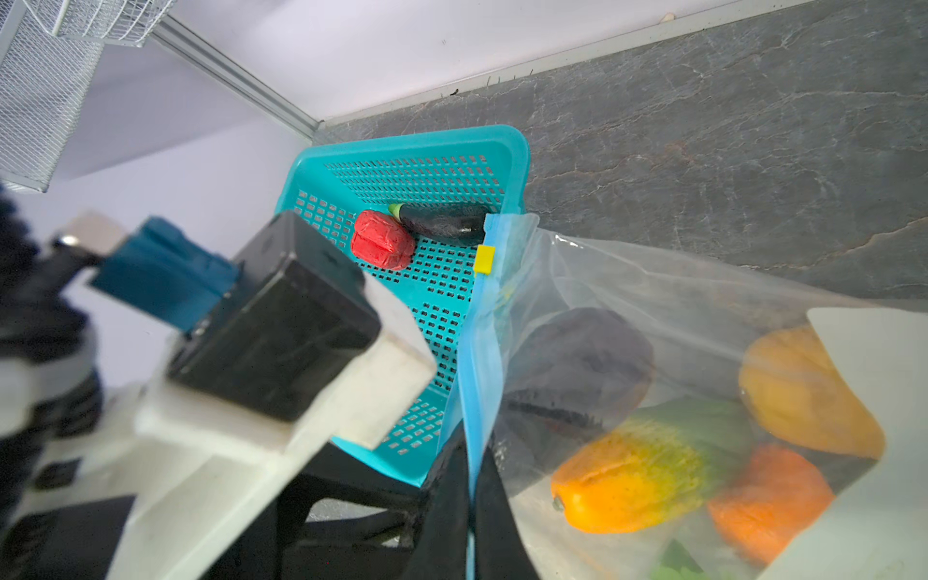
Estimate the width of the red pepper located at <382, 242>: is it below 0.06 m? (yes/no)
No.
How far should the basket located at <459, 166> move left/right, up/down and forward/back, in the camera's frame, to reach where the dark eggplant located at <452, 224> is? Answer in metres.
Left by 0.008 m, down by 0.044 m, forward by 0.041 m.
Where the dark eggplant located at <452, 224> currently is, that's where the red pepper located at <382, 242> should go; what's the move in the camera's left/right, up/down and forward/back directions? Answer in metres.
Right by 0.086 m, up by 0.013 m, back by 0.044 m.
